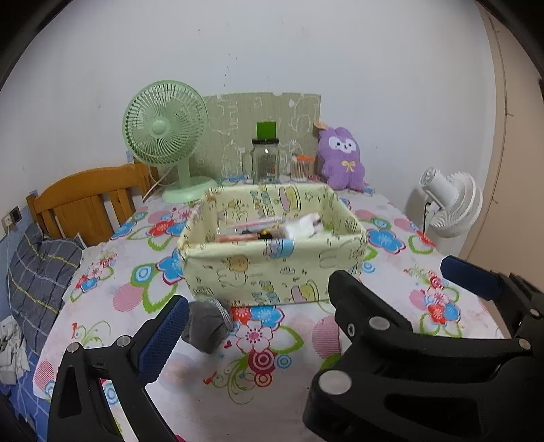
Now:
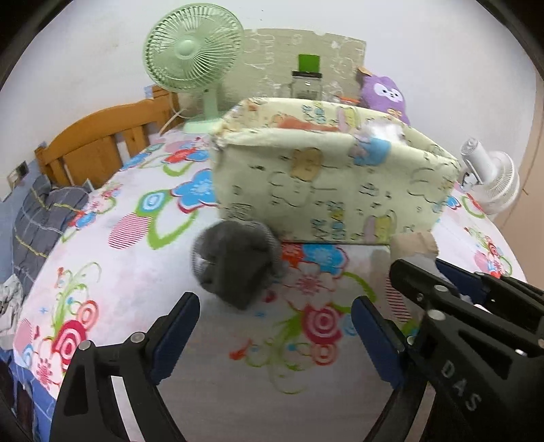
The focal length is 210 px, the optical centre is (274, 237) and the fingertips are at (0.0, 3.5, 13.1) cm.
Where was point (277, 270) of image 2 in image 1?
[231, 328]
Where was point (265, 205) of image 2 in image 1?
[218, 287]
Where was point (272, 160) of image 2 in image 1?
[216, 262]
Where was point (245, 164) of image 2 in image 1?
[200, 266]
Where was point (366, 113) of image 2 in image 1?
[305, 188]
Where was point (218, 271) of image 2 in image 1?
[190, 331]
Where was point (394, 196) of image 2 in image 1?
[310, 271]
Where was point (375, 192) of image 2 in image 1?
[292, 271]
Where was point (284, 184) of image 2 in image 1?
[226, 275]
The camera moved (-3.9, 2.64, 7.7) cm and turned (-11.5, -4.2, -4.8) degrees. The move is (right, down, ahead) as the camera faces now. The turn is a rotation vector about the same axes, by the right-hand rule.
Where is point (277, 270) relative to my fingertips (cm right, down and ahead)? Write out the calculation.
Same point in image 1: (231, 328)
Lens distortion: too large to triangulate
Depth ~ 14.1 cm
Right of the camera = (x - centre x) * depth / focal length = (277 - 274) * 14.1 / 210 = 0.2 cm
Down from the camera = (y - centre y) * depth / focal length = (270 - 237) * 14.1 / 210 = 2.2 cm
From the fingertips = (right, down, depth) - fingertips = (0.2, 2.2, 14.1) - (0.0, 3.5, 13.1) = (0.2, -1.3, 1.0) cm
Is that point where the fingertips would close? maybe
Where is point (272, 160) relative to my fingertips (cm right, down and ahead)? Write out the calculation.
Same point in image 1: (216, 262)
Lens distortion: too large to triangulate
Depth ~ 11.8 cm
Right of the camera ~ -0.1 cm
Down from the camera ~ -4.6 cm
From the fingertips = (right, down, depth) - fingertips = (-0.1, -4.6, 11.8) - (0.0, 3.5, 13.1) = (-0.1, -8.1, -1.3) cm
Is that point where the fingertips would close? no
